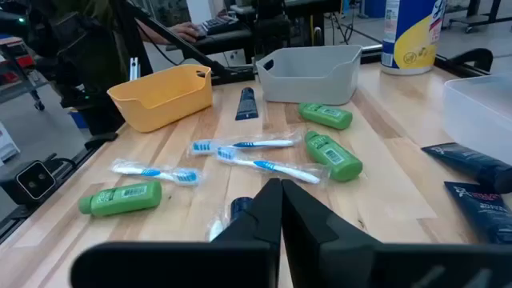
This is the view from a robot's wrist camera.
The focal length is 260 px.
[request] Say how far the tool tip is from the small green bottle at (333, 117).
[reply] 0.33 m.
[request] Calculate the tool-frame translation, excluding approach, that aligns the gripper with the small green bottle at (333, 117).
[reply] Right: 0.11 m; down: 0.05 m.
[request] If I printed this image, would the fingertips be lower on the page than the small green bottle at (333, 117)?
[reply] Yes.
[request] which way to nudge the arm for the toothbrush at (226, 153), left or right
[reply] Left.
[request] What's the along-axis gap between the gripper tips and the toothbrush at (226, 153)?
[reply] 0.27 m.
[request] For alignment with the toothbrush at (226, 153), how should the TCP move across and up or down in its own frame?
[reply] Left: 0.06 m; down: 0.09 m.
